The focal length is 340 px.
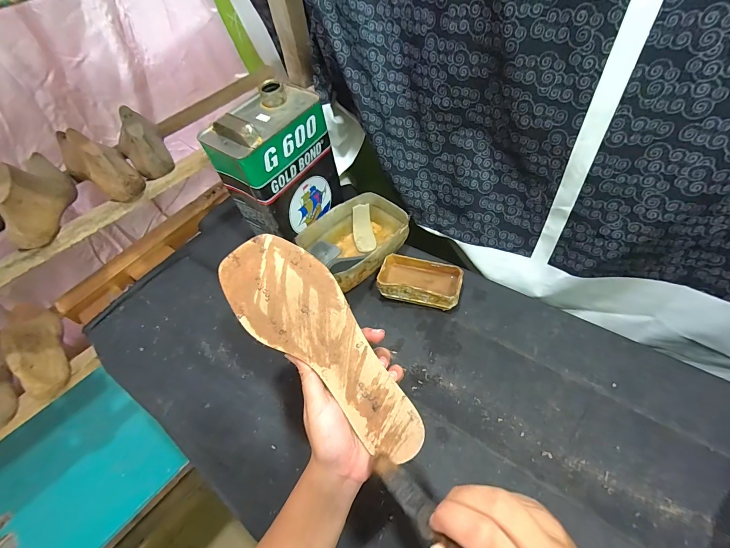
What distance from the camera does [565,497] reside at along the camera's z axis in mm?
373

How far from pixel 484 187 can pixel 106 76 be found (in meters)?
0.951

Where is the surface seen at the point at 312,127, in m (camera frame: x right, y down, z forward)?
(-0.078, -0.216, 0.497)

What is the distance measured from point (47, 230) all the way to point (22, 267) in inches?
2.36

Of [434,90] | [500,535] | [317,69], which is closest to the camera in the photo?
[500,535]

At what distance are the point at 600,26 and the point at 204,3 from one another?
88.6cm

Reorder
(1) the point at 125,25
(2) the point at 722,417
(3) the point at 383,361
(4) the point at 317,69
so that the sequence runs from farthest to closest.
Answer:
(1) the point at 125,25 > (4) the point at 317,69 > (2) the point at 722,417 > (3) the point at 383,361

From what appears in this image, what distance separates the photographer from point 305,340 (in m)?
0.287

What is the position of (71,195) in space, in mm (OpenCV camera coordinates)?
(-452, -121, 516)

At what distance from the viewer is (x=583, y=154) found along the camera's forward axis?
1.535ft

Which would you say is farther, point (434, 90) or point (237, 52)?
point (237, 52)

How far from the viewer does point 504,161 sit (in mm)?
563

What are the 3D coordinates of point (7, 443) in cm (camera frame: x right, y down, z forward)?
(-76.0, 36.1, 71.3)

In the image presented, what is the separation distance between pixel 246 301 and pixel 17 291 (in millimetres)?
875

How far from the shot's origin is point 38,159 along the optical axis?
1.829ft

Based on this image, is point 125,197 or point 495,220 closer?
point 125,197

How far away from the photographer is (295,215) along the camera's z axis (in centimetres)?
55.5

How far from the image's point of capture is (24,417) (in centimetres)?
52.4

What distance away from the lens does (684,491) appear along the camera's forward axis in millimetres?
385

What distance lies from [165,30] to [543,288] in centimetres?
108.1

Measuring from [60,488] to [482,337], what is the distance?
0.876 m

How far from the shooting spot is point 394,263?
573 millimetres

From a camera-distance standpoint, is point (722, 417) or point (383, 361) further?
point (722, 417)
